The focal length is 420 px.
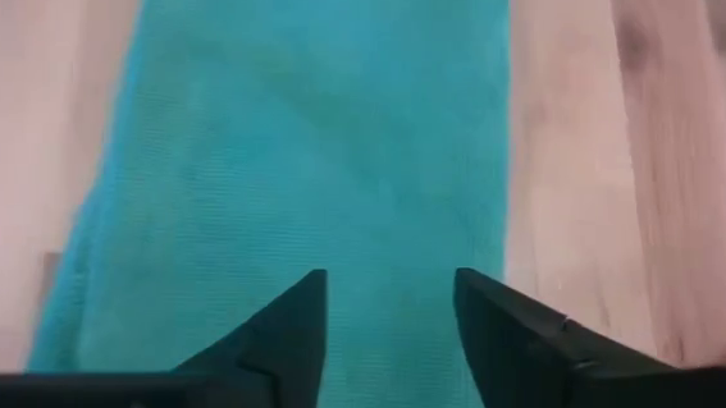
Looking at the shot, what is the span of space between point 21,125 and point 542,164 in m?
0.200

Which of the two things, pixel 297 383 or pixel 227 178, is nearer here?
pixel 297 383

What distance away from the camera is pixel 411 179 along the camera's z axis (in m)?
0.152

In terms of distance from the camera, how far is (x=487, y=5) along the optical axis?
6.85 inches

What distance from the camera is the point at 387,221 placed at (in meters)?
0.148

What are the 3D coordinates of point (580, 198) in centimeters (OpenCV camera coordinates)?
(8.5, -0.2, 16.4)

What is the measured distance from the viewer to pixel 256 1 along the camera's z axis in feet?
0.538

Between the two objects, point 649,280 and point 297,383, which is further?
point 649,280

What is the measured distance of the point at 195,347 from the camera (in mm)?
133

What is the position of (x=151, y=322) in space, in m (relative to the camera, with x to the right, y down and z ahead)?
(-0.069, 0.039, 0.133)

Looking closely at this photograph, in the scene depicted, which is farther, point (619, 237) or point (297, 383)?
point (619, 237)

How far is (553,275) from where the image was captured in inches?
6.14

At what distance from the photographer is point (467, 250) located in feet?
0.486

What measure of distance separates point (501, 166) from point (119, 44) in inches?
6.17

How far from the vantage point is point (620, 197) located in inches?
6.54

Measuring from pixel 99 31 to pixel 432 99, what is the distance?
135 millimetres

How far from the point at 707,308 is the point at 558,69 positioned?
10.9 cm

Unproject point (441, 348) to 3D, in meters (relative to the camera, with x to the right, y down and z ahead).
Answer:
(0.026, 0.048, 0.138)

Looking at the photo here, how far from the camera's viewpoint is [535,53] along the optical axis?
0.587 feet

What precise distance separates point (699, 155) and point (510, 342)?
0.154m

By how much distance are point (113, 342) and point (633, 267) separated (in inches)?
7.34
